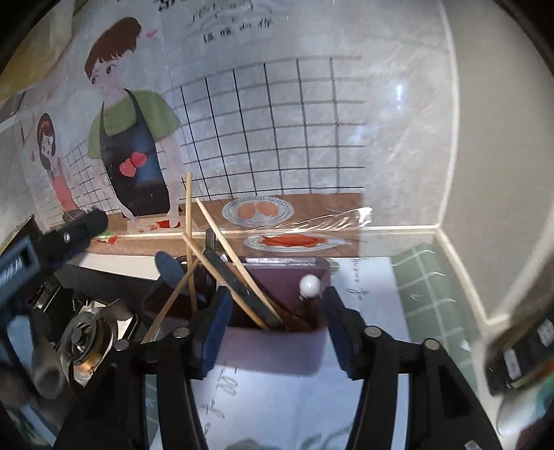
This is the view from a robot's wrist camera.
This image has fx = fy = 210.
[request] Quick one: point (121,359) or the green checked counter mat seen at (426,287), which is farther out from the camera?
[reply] the green checked counter mat seen at (426,287)
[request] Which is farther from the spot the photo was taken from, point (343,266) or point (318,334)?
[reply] point (343,266)
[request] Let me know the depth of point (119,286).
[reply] approximately 14.1 inches
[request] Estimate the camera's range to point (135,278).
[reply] approximately 14.8 inches
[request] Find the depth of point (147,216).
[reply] approximately 15.1 inches
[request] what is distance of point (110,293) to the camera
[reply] approximately 13.5 inches
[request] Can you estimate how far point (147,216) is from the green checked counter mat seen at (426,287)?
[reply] approximately 20.3 inches
